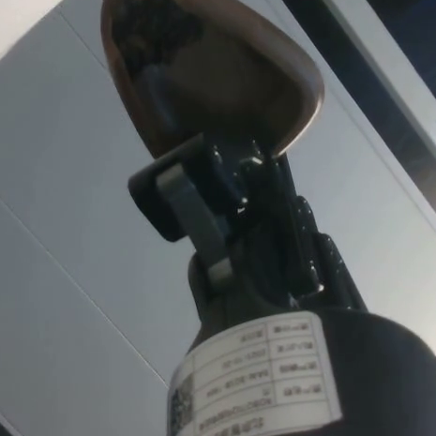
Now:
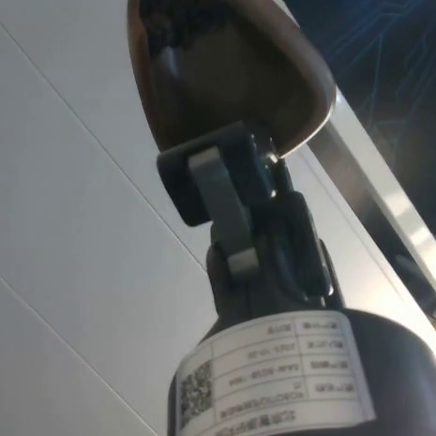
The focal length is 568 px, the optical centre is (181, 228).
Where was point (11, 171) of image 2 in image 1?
[98, 191]
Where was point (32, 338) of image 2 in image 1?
[113, 355]
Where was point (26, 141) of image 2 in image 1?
[113, 162]
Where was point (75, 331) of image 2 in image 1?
[155, 350]
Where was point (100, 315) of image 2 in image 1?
[180, 336]
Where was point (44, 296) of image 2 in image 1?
[126, 314]
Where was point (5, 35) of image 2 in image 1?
[95, 61]
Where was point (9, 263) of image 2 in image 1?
[94, 279]
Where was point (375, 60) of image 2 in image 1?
out of view
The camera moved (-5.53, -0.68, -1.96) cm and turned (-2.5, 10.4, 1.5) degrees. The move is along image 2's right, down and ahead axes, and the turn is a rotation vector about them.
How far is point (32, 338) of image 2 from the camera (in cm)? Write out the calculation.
Same point in image 1: (113, 355)
Lens distortion: small
Corrected for the turn = (113, 355) rotated by (2.5, -10.4, -1.5) degrees = (9, 337)
Parallax in x = 9 - 32 = -23 px
Pixels from centre = 9 - 181 = -172 px
Depth = (focal length * move right - pixels from centre * move ahead) / parallax = (568 * (-5.53) - (-172) * (-1.96)) / (-23) = (-3141.04 - 337.12) / (-23) = -3478.16 / (-23) = 151.2 cm
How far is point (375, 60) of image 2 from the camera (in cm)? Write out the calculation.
Same point in image 1: out of view, so can't triangulate
Depth: about 242.0 cm
